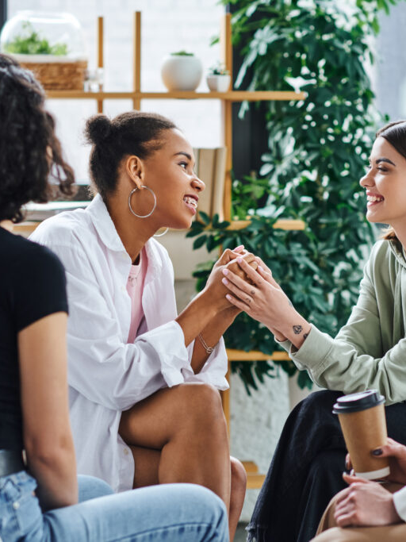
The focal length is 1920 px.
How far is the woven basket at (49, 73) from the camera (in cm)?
464.6
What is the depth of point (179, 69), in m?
4.68
